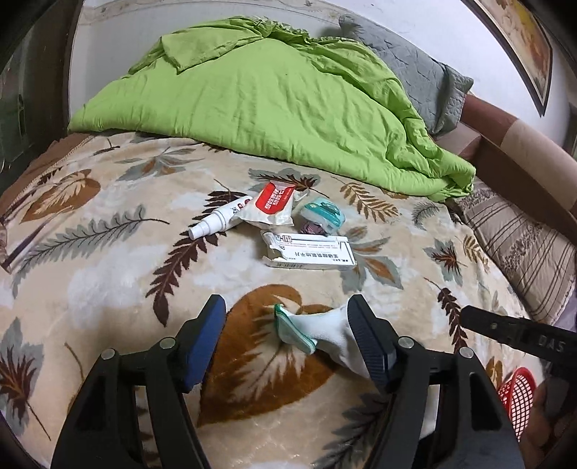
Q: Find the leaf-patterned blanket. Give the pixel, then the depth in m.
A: <108, 253>, 0.19 metres
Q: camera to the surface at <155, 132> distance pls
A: 0.40 metres
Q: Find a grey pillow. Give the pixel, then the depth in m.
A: <415, 72>, 0.59 metres
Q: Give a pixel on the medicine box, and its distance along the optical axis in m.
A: <310, 251>, 0.27 metres
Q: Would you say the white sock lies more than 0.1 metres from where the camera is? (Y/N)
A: Y
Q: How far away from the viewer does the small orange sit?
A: I don't see any small orange in this image.
